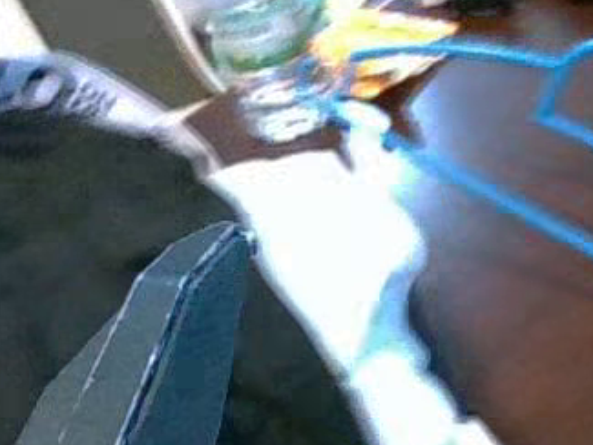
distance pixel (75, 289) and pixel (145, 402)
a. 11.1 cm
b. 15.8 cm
b
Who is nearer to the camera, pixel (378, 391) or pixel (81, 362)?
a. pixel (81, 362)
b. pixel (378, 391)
a
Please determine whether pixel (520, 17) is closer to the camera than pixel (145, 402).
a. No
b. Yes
a
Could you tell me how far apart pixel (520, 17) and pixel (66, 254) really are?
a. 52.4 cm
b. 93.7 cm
a
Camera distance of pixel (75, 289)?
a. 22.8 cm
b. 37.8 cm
a
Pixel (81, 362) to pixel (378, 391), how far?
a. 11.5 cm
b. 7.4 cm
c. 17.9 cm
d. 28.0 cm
c
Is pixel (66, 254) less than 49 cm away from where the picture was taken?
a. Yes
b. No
a
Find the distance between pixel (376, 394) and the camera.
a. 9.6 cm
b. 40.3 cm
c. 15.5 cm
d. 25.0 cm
d
